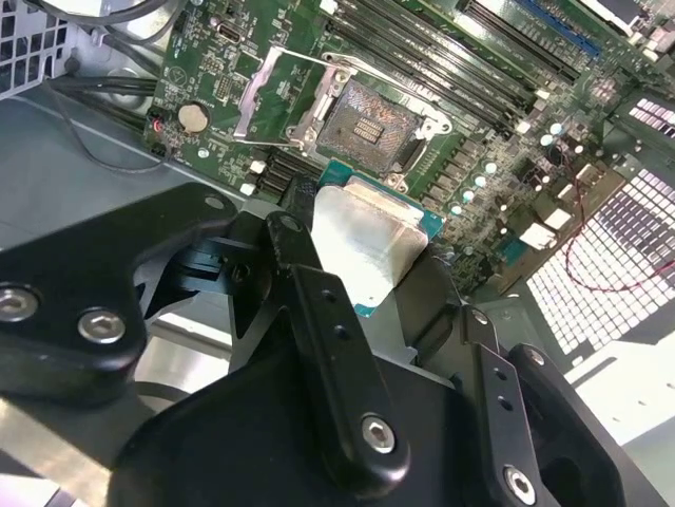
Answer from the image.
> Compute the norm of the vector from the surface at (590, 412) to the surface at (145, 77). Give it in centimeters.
Approx. 32.3 centimeters.
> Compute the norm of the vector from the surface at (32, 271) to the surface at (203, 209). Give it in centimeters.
Approx. 4.1 centimeters.
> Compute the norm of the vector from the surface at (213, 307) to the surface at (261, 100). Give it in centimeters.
Approx. 14.9 centimeters.
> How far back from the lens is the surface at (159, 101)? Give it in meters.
Approx. 0.291 meters.
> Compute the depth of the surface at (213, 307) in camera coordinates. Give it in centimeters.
Approx. 22.6 centimeters.
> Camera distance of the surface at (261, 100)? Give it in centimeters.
Approx. 28.9 centimeters.
